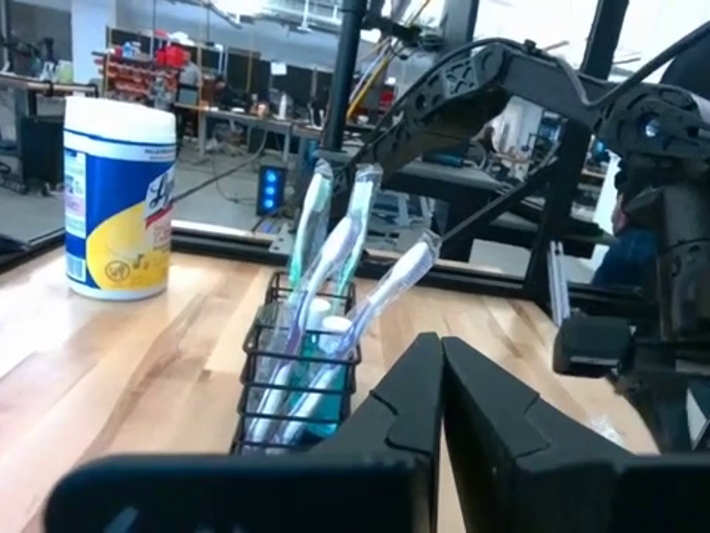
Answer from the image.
(1) How much extra depth does the point at 107,259 have over the point at 605,122 (centimetres)?
Solution: about 25.4 centimeters
(2) Give me the range from the camera to the point at 293,336. Measure in centimetres.
Solution: about 35.1 centimeters
(3) What's the distance to the point at 651,215 from the camera position (centimetres)?
Solution: about 30.9 centimeters
